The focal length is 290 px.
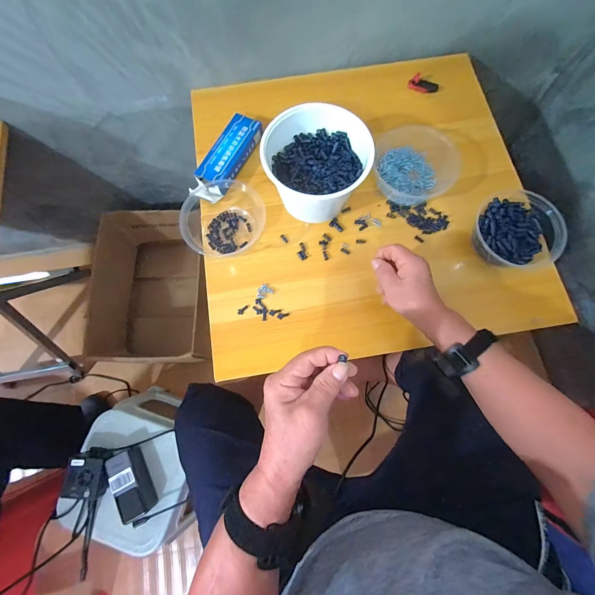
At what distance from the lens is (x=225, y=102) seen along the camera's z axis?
0.638 m

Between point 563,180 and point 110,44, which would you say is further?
point 563,180

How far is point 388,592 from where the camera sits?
0.803ft

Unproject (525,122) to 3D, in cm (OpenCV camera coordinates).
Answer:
(63.1, -48.6, 81.4)

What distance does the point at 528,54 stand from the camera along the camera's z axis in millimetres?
695

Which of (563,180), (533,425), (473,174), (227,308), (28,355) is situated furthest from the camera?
(28,355)

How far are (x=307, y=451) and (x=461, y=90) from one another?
713mm

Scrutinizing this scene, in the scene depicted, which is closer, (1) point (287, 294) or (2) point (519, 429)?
(2) point (519, 429)

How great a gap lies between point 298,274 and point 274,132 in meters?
0.224

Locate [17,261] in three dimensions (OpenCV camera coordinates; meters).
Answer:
(-0.911, -0.119, 0.958)

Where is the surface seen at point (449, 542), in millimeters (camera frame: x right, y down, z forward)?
(152, 244, 293)

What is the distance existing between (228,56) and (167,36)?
4.23 inches

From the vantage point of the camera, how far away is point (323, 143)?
0.493 metres

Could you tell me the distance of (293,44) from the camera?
1.825 feet

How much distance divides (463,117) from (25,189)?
1129 millimetres

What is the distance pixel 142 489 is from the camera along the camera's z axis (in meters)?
0.625

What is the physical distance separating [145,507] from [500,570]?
635 millimetres

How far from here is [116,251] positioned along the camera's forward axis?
2.975ft

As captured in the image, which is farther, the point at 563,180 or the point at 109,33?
the point at 563,180

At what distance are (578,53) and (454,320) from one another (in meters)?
0.759

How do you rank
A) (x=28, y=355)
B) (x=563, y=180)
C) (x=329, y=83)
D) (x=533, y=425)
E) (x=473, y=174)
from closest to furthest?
(x=533, y=425)
(x=473, y=174)
(x=329, y=83)
(x=563, y=180)
(x=28, y=355)

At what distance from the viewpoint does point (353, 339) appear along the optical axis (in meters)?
0.485

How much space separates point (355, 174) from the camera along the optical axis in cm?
44.8
